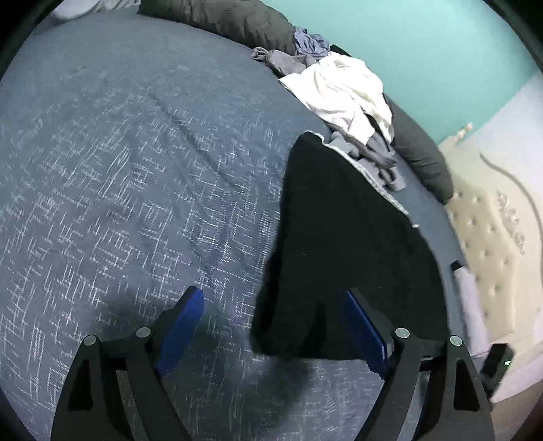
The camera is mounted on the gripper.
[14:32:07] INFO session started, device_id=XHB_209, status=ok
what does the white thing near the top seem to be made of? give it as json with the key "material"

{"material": "fabric"}

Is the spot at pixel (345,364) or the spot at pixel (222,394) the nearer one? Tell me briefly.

Pretty sure it's the spot at pixel (222,394).

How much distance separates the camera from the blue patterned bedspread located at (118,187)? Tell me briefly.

About 114 mm from the camera.

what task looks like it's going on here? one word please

folding

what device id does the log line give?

it's XHB_209

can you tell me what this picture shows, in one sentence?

a black gripper is reaching over a bed with a dark stitched cover, where a black piece of clothing lies in front of a pile of white and grey cloth.

